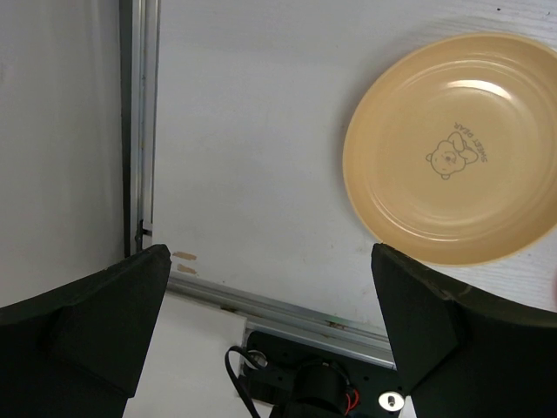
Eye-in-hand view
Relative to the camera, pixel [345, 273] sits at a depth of 37.2 cm.
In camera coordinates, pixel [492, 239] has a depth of 31.4 cm.
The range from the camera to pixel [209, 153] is 36.6 cm.
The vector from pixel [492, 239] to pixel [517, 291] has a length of 7.0 cm.
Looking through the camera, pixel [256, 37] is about 31.9 cm away.
